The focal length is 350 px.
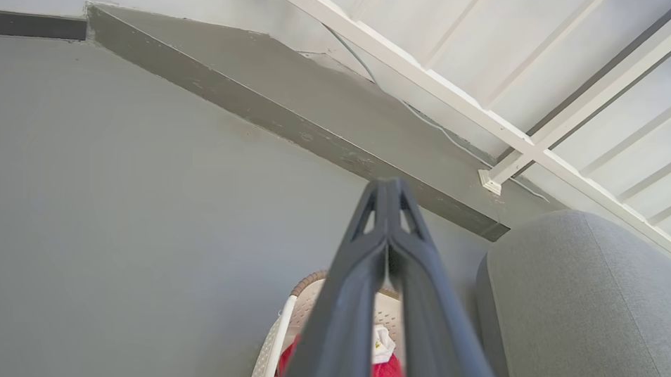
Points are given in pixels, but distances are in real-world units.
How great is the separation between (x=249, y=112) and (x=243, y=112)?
11 mm

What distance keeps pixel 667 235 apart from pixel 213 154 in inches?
53.16

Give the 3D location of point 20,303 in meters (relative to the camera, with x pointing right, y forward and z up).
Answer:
(-0.338, 0.395, -0.123)

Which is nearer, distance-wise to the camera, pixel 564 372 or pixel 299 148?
pixel 564 372

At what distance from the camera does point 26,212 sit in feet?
1.465

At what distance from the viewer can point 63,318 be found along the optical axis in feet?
1.336

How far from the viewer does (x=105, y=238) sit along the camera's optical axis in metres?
0.475

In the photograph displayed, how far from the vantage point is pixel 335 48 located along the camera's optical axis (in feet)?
3.039

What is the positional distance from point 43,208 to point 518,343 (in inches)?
27.65

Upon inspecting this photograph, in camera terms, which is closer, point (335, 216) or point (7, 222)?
point (7, 222)

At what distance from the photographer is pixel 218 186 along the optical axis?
0.602 m

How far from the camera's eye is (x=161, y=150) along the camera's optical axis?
589 mm

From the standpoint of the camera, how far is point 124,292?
1.482 feet

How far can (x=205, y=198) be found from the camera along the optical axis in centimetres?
57.8

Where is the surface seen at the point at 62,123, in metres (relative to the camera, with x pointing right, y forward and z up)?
(-0.400, 0.533, 0.096)

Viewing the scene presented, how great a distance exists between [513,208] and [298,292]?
30.63 inches

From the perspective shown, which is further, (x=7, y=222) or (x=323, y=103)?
(x=323, y=103)
